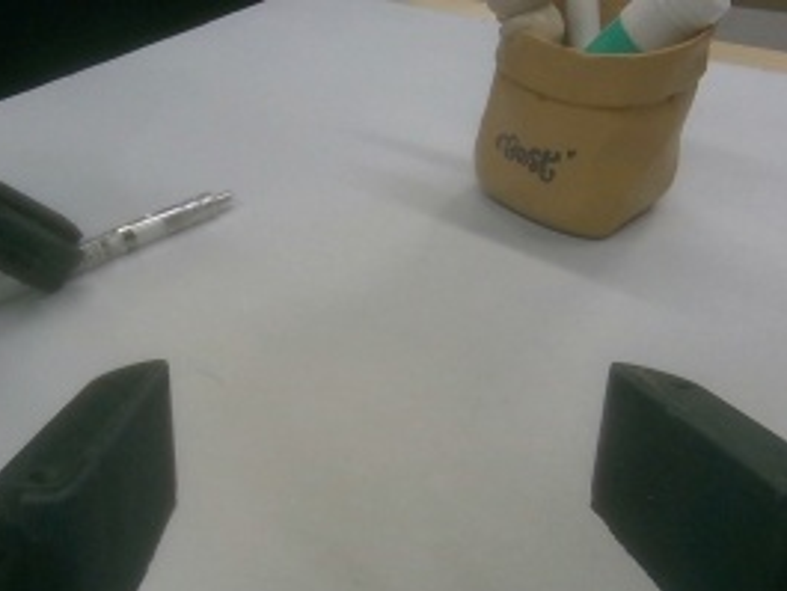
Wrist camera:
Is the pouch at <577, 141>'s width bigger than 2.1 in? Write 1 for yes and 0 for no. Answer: 1
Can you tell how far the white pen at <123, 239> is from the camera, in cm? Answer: Estimated at 30 cm.
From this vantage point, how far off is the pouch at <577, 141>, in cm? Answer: It's roughly 25 cm from the lens.
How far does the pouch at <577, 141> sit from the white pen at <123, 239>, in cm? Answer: About 20 cm apart.
